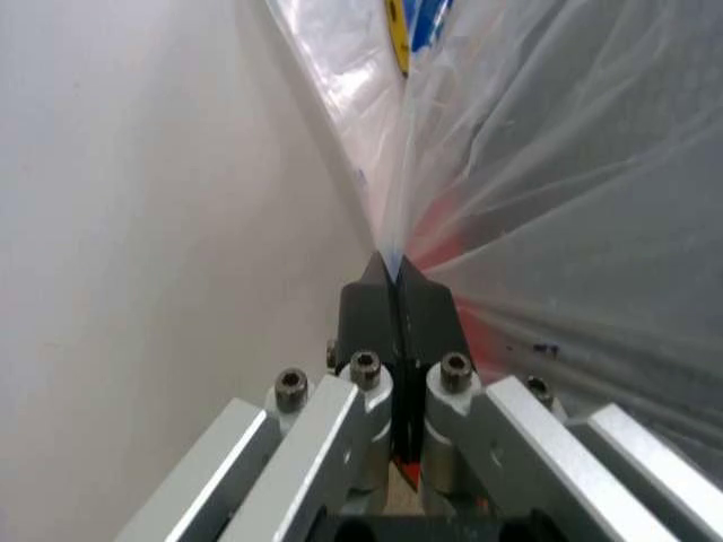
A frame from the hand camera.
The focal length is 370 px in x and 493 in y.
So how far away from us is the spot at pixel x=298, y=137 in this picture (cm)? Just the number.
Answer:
35.4
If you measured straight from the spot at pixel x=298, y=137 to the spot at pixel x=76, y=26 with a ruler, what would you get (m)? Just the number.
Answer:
0.174
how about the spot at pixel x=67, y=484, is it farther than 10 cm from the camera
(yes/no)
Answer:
Yes
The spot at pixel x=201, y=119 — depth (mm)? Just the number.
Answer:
307
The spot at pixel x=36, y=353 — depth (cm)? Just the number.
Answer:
29.7
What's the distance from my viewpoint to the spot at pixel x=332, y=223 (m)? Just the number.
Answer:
0.402
